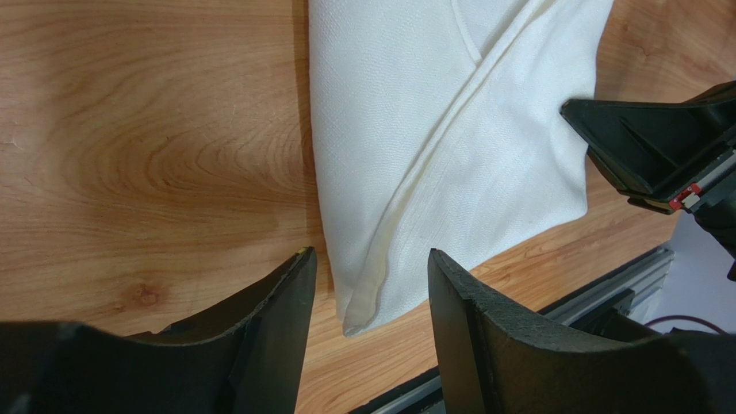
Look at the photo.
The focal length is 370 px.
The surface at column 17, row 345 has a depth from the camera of 3 centimetres.
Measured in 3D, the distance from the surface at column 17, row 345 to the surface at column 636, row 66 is 43 centimetres.
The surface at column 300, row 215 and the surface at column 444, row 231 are 9 centimetres apart.
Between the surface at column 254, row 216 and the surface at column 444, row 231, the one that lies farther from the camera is the surface at column 444, row 231.
